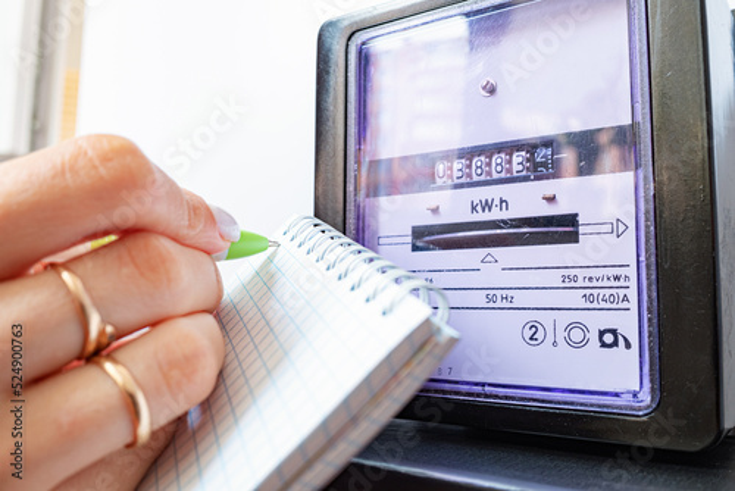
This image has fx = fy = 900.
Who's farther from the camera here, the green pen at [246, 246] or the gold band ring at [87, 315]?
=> The green pen.
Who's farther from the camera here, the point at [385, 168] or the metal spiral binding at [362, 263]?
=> The point at [385, 168].
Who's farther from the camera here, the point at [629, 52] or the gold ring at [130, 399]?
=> The point at [629, 52].
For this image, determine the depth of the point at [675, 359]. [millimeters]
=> 208 millimeters.
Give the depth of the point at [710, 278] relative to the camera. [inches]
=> 8.1 inches.
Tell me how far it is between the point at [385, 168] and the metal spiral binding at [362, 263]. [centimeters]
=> 6.9 centimeters.
